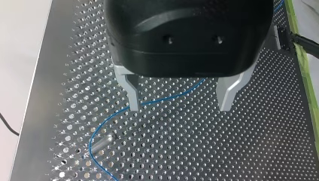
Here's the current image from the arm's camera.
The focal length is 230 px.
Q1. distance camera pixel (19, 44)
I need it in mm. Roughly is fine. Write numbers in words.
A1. four hundred seventeen millimetres

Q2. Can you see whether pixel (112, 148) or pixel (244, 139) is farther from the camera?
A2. pixel (244, 139)

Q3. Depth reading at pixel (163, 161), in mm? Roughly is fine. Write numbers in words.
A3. four hundred seventy-three millimetres

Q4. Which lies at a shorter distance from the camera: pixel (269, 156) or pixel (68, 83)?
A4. pixel (68, 83)

